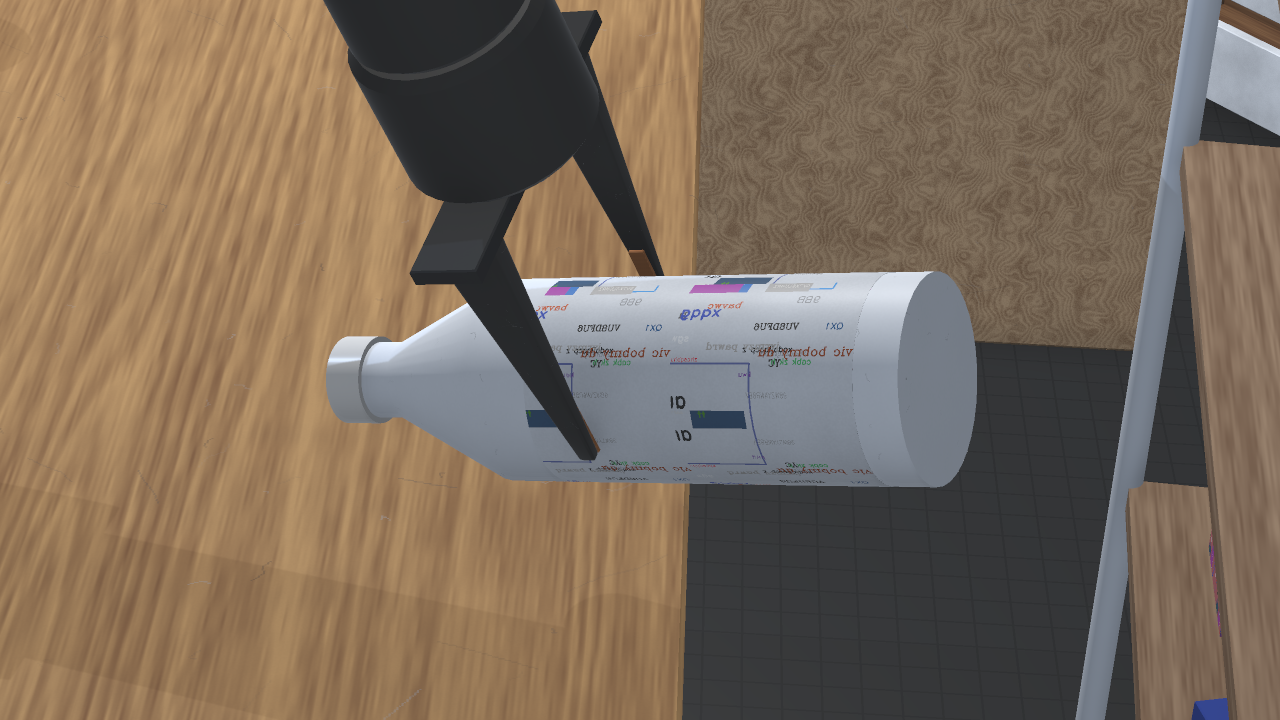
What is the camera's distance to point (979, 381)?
265.0 centimetres

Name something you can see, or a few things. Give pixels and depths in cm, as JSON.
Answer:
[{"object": "bottle", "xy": [697, 381], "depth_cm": 97.4}]

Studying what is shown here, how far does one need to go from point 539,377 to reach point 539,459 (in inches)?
2.19

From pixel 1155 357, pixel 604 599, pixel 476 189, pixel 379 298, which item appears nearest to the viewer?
pixel 476 189

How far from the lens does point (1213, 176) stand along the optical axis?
186.9 centimetres

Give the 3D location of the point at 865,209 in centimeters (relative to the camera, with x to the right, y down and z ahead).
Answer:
(19.2, -12.8, 263.3)

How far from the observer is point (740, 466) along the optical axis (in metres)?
0.98

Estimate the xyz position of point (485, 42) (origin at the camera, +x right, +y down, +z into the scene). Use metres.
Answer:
(-0.045, -0.091, 0.893)

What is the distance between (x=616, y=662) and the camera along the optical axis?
3.524ft

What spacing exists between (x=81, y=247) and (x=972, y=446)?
1372 millimetres

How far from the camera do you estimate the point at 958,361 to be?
989 mm

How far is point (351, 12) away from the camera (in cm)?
88.5

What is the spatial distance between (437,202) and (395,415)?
29.6cm

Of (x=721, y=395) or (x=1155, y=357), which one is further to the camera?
(x=1155, y=357)

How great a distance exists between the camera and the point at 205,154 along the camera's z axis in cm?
136.9

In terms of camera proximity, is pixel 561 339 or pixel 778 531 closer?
pixel 561 339

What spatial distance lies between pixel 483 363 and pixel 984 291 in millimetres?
1699

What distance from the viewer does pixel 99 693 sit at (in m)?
1.05
